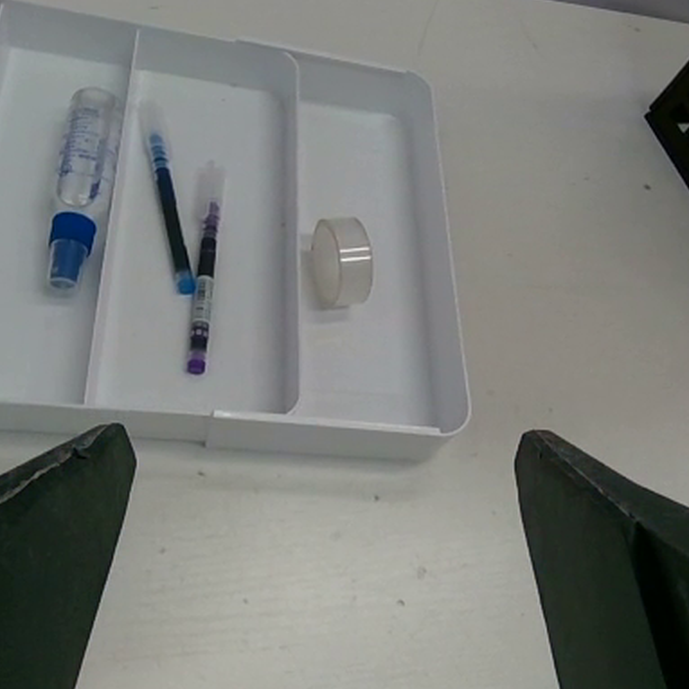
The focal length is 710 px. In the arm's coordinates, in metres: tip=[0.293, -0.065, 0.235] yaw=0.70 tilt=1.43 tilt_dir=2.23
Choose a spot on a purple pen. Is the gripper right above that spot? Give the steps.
Purple pen: at (202, 268)
Going straight down, the gripper lands at: (205, 629)
Offset right in the picture ≈ -0.024 m
Offset up in the picture ≈ 0.192 m
Picture right, in the arm's axes = (cos(yaw), sin(yaw)) = (cos(0.70), sin(0.70)) = (0.765, 0.644)
Picture up, in the arm's axes = (-sin(yaw), cos(yaw)) = (-0.644, 0.765)
Move = offset right · picture right + offset up · picture up = -0.024 · (0.765, 0.644) + 0.192 · (-0.644, 0.765) = (-0.142, 0.131) m
New position = tip + move = (0.293, -0.065) + (-0.142, 0.131) = (0.151, 0.066) m
Length of the move = √((-0.142)² + 0.131²) = 0.193 m
Lined up (within 0.02 m)? 0.193 ≥ 0.02, so no
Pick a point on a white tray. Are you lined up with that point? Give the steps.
White tray: at (360, 436)
Going straight down, the gripper lands at: (205, 629)
Offset right in the picture ≈ 0.064 m
Offset up in the picture ≈ 0.091 m
Picture right, in the arm's axes = (cos(yaw), sin(yaw)) = (cos(0.70), sin(0.70)) = (0.765, 0.644)
Picture up, in the arm's axes = (-sin(yaw), cos(yaw)) = (-0.644, 0.765)
Move = offset right · picture right + offset up · picture up = 0.064 · (0.765, 0.644) + 0.091 · (-0.644, 0.765) = (-0.010, 0.111) m
New position = tip + move = (0.293, -0.065) + (-0.010, 0.111) = (0.283, 0.046) m
Length of the move = √((-0.010)² + 0.111²) = 0.111 m
Lined up (within 0.02 m)? 0.111 ≥ 0.02, so no
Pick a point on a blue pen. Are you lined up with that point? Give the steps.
Blue pen: at (164, 205)
Going straight down, the gripper lands at: (205, 629)
Offset right in the picture ≈ -0.052 m
Offset up in the picture ≈ 0.232 m
Picture right, in the arm's axes = (cos(yaw), sin(yaw)) = (cos(0.70), sin(0.70)) = (0.765, 0.644)
Picture up, in the arm's axes = (-sin(yaw), cos(yaw)) = (-0.644, 0.765)
Move = offset right · picture right + offset up · picture up = -0.052 · (0.765, 0.644) + 0.232 · (-0.644, 0.765) = (-0.189, 0.144) m
New position = tip + move = (0.293, -0.065) + (-0.189, 0.144) = (0.104, 0.079) m
Length of the move = √((-0.189)² + 0.144²) = 0.238 m
Lined up (within 0.02 m)? 0.238 ≥ 0.02, so no
